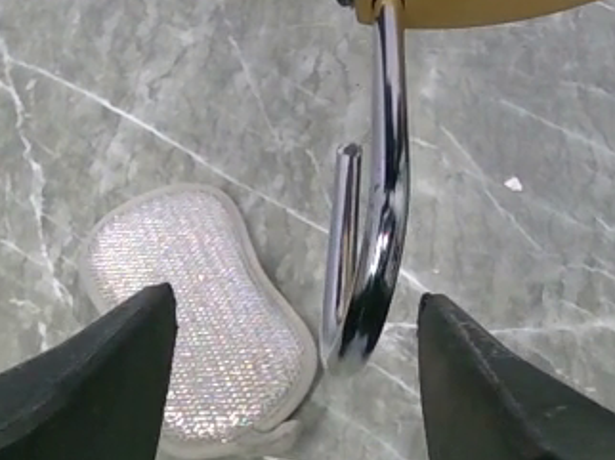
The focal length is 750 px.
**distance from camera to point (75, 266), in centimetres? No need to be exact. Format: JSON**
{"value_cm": 43}

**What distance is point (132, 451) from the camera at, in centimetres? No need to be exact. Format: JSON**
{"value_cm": 12}

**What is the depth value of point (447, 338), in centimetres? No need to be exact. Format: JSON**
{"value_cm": 12}

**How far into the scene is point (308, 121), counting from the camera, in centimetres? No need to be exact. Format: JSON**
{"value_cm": 45}

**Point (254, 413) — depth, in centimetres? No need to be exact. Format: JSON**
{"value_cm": 36}

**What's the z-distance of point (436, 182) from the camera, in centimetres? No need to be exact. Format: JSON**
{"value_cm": 42}

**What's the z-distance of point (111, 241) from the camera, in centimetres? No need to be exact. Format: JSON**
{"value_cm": 41}

